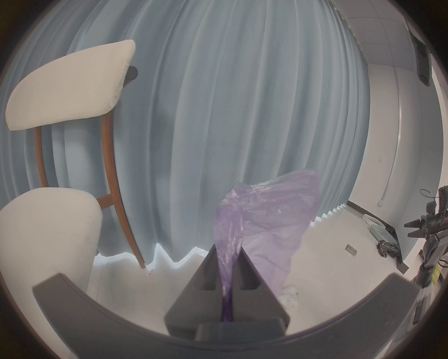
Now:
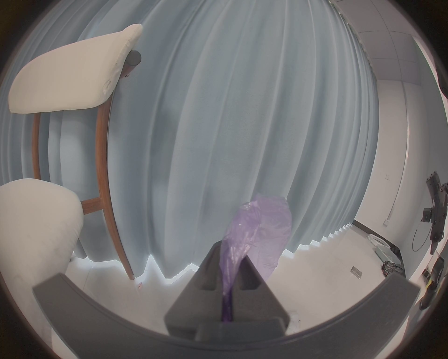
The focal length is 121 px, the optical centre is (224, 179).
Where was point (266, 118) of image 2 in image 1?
[251, 112]
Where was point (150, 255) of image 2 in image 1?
[158, 244]
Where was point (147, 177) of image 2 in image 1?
[149, 173]
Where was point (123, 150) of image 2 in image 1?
[127, 151]
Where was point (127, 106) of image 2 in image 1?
[127, 111]
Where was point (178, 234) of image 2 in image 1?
[181, 220]
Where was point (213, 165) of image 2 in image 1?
[208, 156]
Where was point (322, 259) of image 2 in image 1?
[316, 237]
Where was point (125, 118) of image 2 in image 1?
[126, 122]
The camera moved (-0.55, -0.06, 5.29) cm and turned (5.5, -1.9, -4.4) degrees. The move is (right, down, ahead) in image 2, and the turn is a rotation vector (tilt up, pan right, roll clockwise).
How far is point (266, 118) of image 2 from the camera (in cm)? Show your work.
Match in image 1: (251, 112)
Lens distortion: too large to triangulate
Depth ≈ 28.8 cm
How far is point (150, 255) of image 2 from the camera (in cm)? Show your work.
Match in image 1: (158, 244)
Lens distortion: too large to triangulate
Depth ≈ 45.8 cm
